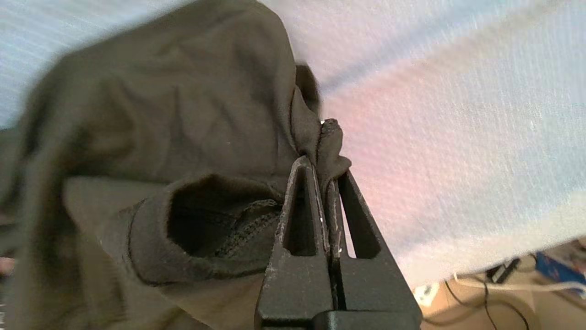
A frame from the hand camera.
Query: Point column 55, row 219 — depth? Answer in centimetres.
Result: 22.2 cm
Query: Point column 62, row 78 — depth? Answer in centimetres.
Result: 21.2 cm
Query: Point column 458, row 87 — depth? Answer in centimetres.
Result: 23.9 cm
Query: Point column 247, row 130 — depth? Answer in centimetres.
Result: 21.0 cm
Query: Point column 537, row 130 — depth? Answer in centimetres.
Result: 25.0 cm
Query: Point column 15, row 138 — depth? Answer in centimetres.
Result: 21.5 cm
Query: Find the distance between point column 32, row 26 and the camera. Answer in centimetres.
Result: 20.8 cm
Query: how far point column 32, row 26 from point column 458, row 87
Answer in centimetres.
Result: 32.0 cm
